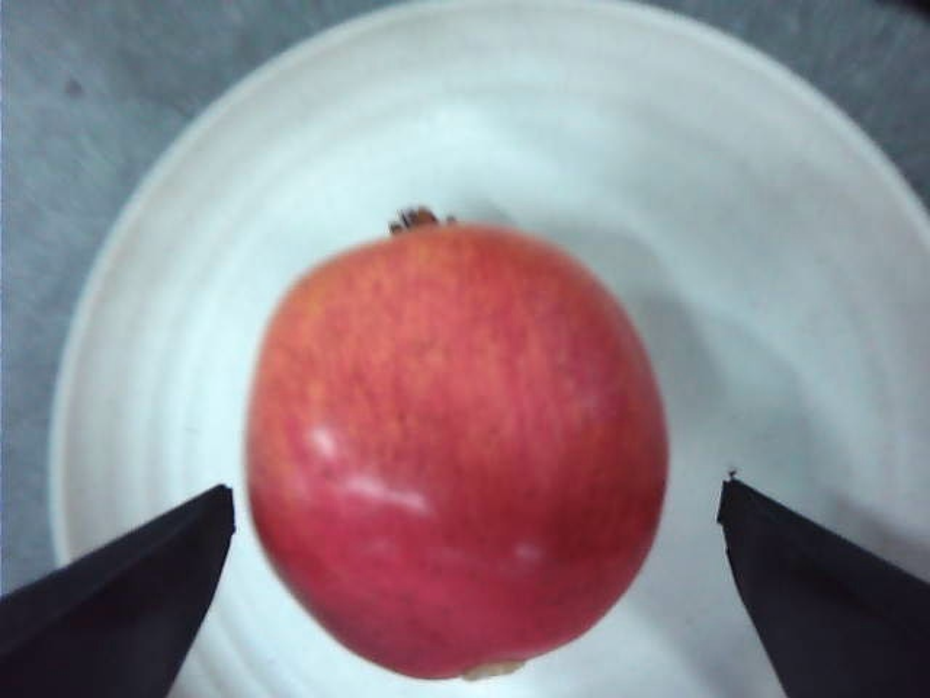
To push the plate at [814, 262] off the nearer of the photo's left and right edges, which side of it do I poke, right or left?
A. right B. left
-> B
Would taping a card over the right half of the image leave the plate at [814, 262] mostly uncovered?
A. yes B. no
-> B
